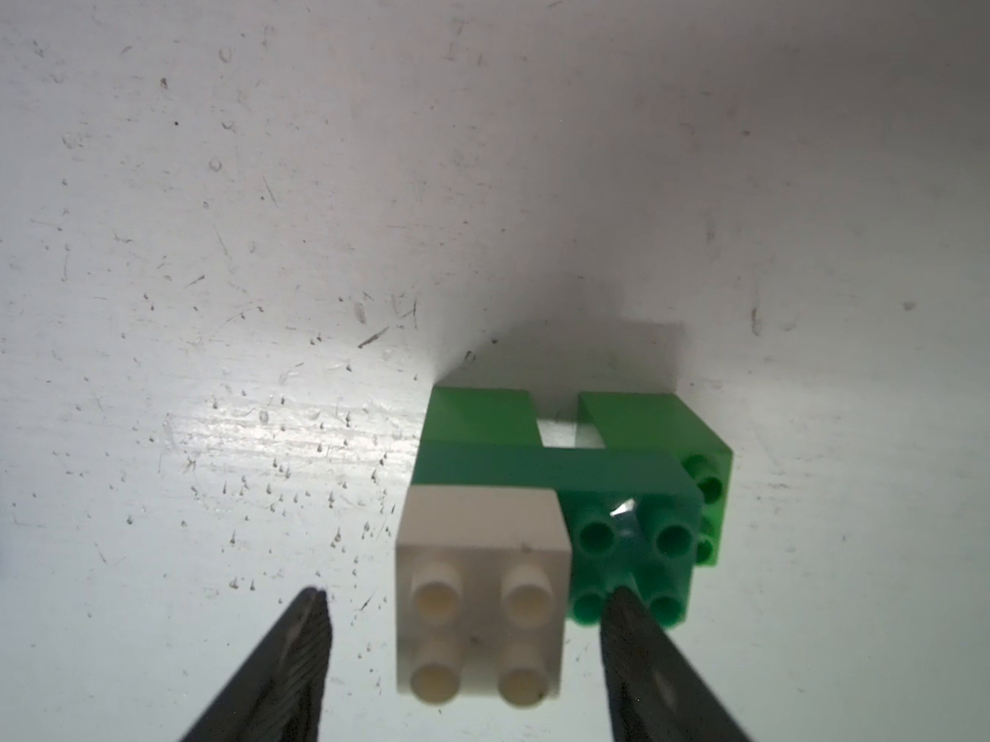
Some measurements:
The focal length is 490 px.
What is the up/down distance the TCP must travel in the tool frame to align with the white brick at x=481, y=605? up by 6 millimetres
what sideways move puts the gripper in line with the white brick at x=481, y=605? right by 2 millimetres
